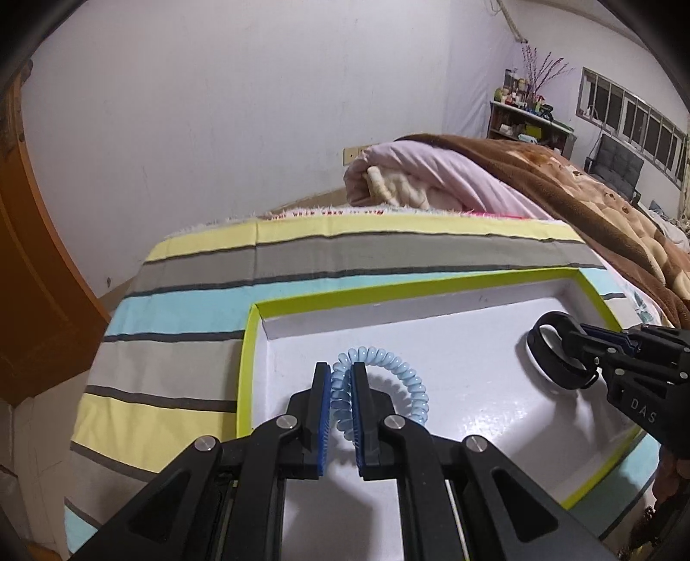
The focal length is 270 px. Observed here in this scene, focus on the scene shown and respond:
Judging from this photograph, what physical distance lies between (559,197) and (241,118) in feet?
3.50

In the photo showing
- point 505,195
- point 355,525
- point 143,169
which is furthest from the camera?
point 143,169

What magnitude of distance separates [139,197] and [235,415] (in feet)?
3.43

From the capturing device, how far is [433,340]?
166 mm

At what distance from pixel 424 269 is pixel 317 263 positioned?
9.1 centimetres

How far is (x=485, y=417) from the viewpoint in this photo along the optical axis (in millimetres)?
128

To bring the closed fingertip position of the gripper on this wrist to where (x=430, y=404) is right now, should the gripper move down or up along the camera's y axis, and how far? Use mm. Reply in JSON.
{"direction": "down", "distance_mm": 24}

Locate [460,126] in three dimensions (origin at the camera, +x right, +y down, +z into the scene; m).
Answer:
(0.861, -1.273, 1.479)

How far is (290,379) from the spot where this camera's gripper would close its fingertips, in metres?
0.04

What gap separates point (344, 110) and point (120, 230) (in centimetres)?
111.1

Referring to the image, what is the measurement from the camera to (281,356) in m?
0.16

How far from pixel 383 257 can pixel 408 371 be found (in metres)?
0.12

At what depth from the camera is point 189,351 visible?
0.16 metres

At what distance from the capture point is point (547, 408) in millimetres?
124

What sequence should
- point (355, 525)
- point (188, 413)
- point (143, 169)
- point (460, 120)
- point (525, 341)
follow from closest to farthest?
point (355, 525), point (188, 413), point (525, 341), point (143, 169), point (460, 120)

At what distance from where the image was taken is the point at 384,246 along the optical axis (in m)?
0.24

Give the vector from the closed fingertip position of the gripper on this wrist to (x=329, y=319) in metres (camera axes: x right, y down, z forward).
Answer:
(-0.008, -0.024, 0.034)

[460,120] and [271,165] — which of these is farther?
[460,120]

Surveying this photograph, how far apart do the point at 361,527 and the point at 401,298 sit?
0.439 feet

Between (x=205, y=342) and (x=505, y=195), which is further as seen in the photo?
(x=505, y=195)

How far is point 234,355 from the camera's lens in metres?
0.16

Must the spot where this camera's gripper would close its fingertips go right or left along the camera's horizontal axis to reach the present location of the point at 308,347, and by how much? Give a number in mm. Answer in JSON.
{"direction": "left", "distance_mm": 21}

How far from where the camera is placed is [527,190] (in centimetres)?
42.7

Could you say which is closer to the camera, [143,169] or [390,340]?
[390,340]

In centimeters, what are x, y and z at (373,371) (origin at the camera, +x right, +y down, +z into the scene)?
(1.8, 4.2, 15.5)

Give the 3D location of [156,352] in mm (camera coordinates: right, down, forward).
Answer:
(-137, 38, 158)

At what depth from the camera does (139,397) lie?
132 millimetres
